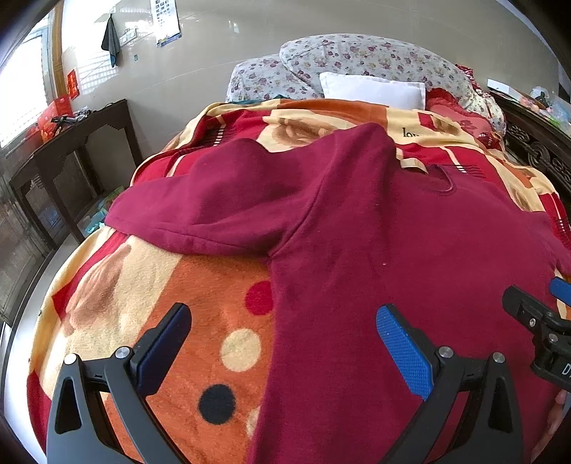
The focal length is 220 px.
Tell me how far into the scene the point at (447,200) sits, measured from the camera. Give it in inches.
8.1 inches
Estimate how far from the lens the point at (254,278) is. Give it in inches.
7.6 inches
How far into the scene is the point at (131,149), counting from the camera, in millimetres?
1272 millimetres
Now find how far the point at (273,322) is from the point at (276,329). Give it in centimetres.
1.2 centimetres
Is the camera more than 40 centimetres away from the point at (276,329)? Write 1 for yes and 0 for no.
0
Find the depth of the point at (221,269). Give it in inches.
7.8 inches
